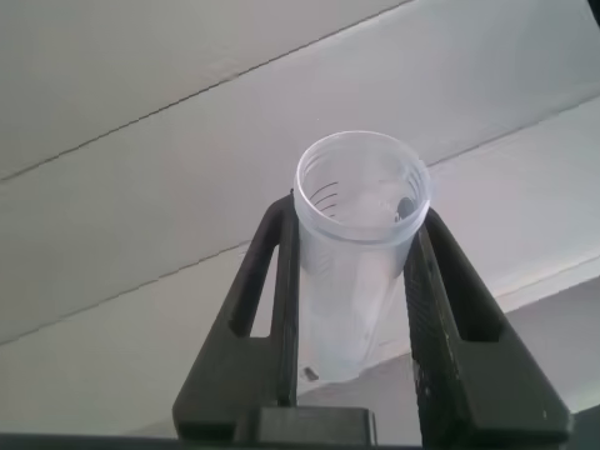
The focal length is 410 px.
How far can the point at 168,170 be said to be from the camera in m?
1.03

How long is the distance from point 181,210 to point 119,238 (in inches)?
6.84

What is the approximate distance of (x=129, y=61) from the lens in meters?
0.99

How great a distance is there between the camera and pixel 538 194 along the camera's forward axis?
809 millimetres

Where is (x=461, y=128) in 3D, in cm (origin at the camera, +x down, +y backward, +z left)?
(-24.6, -101.3, -41.1)

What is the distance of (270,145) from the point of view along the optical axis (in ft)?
3.34

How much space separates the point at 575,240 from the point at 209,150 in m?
0.81

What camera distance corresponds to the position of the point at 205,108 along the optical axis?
3.346ft

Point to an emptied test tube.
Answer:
(355, 238)

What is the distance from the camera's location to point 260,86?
101.4 centimetres

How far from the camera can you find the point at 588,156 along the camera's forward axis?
841 mm

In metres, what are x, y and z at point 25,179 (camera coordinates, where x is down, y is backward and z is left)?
(-0.115, -1.047, 0.693)

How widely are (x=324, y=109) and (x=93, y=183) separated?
0.61m

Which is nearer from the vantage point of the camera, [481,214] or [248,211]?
[481,214]

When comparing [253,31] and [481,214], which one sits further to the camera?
[253,31]

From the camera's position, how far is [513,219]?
2.557 feet

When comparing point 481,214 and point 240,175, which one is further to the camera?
point 240,175

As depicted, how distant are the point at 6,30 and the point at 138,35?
11.75 inches
